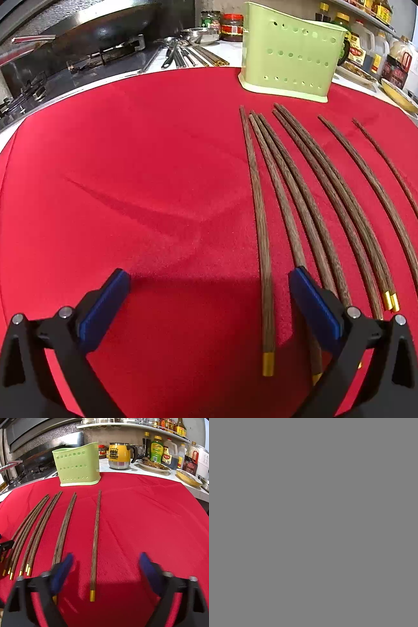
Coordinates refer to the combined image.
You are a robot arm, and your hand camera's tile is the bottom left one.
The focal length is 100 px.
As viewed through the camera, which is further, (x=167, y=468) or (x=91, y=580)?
(x=167, y=468)

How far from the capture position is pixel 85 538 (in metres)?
0.162

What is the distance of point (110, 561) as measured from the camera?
0.435ft

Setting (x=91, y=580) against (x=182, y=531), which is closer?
(x=91, y=580)

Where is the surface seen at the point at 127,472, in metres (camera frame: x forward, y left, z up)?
(0.385, -0.098, 0.218)

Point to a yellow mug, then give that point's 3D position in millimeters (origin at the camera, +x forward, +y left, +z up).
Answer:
(118, 455), at (352, -60, 287)

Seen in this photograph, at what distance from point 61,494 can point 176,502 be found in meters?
0.341

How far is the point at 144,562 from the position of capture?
0.098 meters

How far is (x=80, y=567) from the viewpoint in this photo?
0.421ft

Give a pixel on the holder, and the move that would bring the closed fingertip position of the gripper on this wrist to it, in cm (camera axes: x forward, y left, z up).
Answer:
(78,466), offset (12.8, 8.2, 21.2)

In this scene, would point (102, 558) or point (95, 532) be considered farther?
point (95, 532)

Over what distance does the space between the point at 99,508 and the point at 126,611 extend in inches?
7.61

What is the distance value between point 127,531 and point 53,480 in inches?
15.33

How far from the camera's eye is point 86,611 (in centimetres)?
8.4

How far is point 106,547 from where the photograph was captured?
14.9 centimetres

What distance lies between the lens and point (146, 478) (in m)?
0.333

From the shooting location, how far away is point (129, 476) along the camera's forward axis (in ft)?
1.103

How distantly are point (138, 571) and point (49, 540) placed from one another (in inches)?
6.20

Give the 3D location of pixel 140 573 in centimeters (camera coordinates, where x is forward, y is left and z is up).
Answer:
(11.7, -4.9, -7.0)
